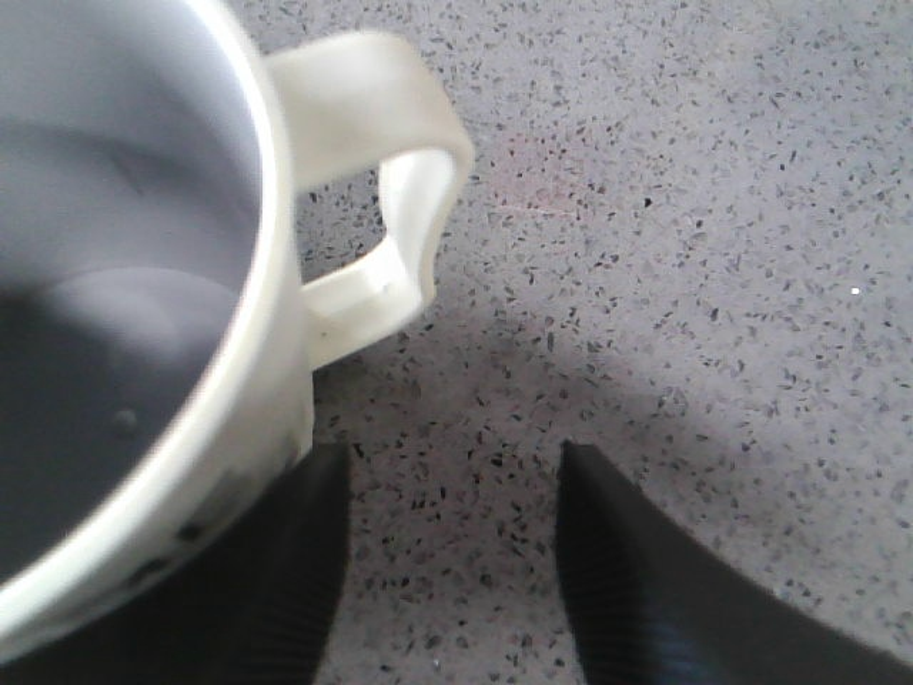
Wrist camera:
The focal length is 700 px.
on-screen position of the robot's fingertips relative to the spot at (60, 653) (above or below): Above.
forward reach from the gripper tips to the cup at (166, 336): 52 millimeters.
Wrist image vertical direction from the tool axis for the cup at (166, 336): Up.
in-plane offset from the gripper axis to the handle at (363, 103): 15 millimeters to the left / 66 millimeters up.
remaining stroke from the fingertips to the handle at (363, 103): 7 millimeters.
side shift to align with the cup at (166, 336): 67 millimeters to the left.
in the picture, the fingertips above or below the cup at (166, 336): Below.
